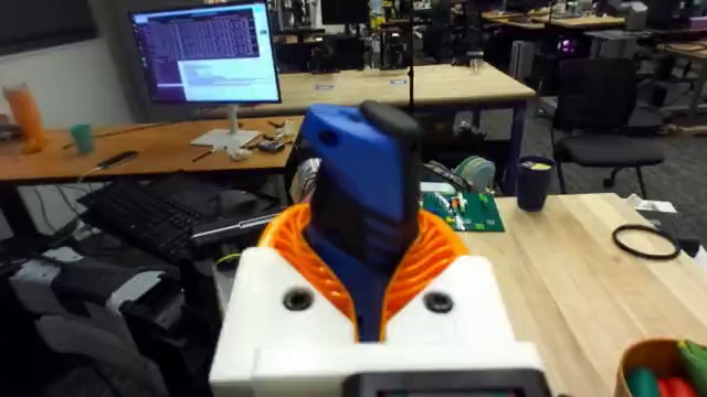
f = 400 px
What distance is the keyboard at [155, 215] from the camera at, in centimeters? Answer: Approx. 93.8 cm
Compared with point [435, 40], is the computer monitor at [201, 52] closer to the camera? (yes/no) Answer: Yes
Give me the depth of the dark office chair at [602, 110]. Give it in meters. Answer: Approx. 2.465 m
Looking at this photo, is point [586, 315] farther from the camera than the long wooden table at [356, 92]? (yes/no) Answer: No
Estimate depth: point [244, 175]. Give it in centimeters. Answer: Approx. 148.7 cm
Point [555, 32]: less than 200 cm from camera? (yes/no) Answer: No
